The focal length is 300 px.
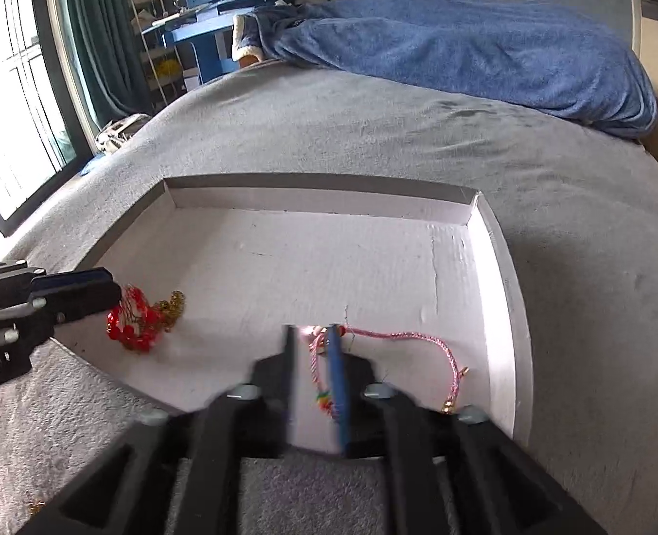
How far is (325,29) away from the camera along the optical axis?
0.710 metres

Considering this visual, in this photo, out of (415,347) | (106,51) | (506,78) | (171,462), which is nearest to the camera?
(171,462)

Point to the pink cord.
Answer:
[410, 335]

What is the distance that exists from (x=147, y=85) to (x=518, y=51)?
207.0 cm

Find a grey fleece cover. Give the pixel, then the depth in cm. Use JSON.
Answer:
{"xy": [361, 138], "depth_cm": 37.0}

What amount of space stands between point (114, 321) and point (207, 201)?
15.3 centimetres

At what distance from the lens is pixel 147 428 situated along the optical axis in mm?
60

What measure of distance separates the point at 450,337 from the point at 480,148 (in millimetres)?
306

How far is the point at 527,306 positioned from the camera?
172mm

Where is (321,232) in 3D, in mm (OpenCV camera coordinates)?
(-5, -27, 232)

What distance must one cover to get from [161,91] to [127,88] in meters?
0.279

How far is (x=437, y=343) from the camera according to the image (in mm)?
158

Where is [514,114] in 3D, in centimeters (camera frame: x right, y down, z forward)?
(39.9, -31.7, 48.1)

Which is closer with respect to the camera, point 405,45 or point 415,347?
point 415,347

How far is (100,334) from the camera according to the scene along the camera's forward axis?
0.558 ft

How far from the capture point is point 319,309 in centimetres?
18.3

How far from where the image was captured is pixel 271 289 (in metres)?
0.196

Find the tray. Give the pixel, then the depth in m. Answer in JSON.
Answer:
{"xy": [502, 255], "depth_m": 0.163}

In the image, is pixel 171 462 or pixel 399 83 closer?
pixel 171 462

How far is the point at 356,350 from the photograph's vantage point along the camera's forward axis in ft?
0.526
